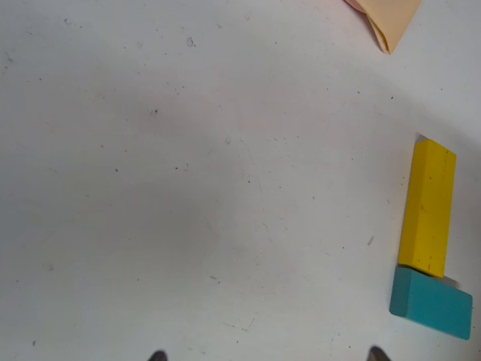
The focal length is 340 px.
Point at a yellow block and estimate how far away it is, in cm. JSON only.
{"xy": [425, 233], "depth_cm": 23.5}
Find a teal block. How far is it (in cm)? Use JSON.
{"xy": [425, 300], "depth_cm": 22.2}
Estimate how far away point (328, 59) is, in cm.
24.5
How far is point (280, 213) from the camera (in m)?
0.208
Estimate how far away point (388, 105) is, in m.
0.262
